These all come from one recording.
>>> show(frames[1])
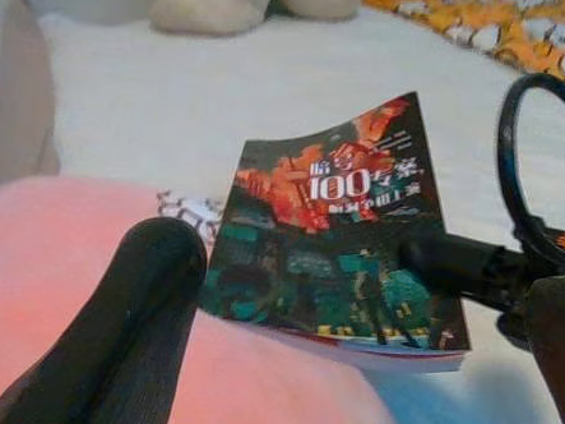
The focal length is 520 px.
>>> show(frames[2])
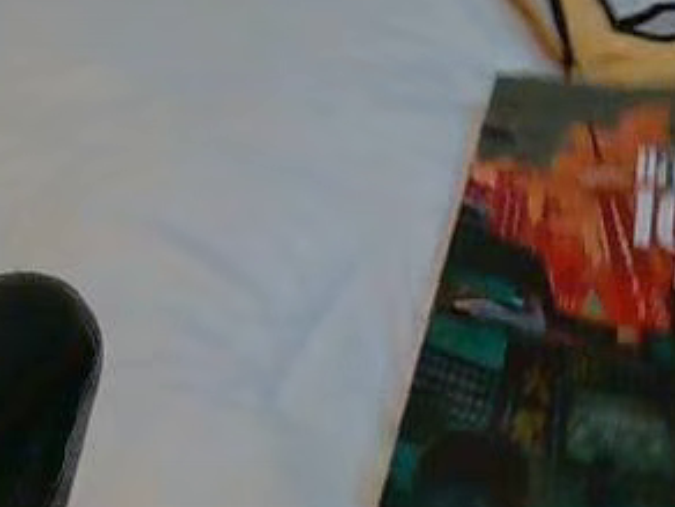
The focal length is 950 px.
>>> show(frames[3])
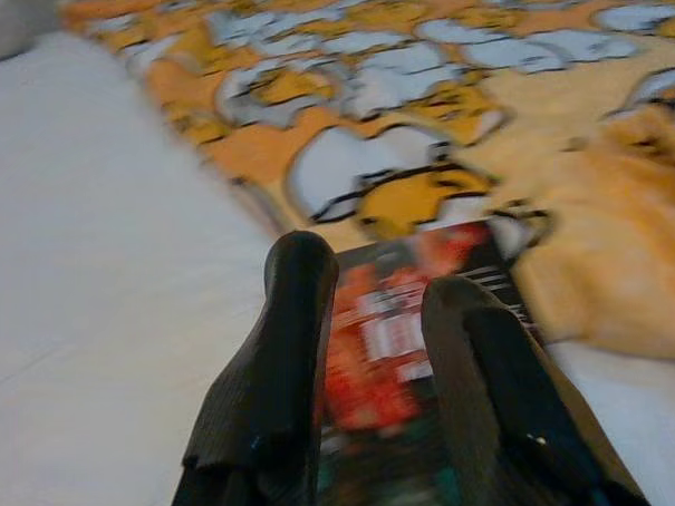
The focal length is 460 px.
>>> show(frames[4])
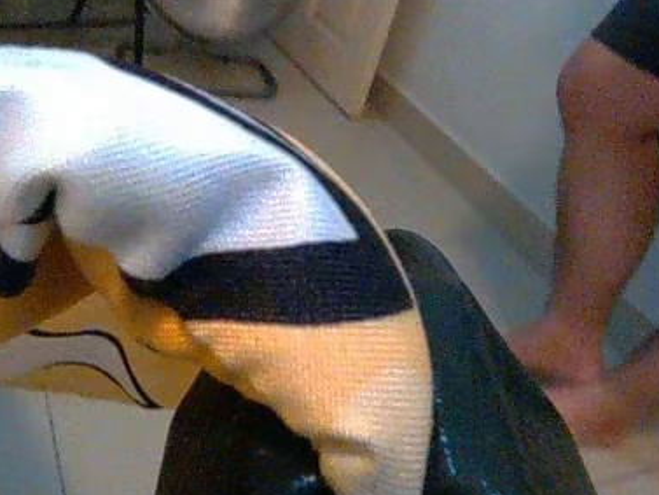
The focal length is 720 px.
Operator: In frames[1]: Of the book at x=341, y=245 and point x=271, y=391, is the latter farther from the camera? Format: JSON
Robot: {"result": false}
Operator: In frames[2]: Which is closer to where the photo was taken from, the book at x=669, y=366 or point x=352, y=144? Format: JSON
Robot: {"result": "book at x=669, y=366"}
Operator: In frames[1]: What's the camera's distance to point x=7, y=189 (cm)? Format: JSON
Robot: {"result_cm": 32.9}
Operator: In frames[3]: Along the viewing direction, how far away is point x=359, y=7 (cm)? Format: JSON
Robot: {"result_cm": 78.6}
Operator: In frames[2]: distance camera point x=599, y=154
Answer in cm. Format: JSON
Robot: {"result_cm": 31.8}
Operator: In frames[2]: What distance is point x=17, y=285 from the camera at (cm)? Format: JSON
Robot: {"result_cm": 9.1}
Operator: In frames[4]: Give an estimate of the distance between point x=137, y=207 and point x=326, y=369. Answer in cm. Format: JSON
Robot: {"result_cm": 2.1}
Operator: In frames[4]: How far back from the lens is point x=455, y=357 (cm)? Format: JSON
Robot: {"result_cm": 6.6}
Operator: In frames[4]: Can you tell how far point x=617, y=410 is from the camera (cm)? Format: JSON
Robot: {"result_cm": 101.8}
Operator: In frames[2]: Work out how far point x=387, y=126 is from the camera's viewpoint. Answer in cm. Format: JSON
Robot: {"result_cm": 33.9}
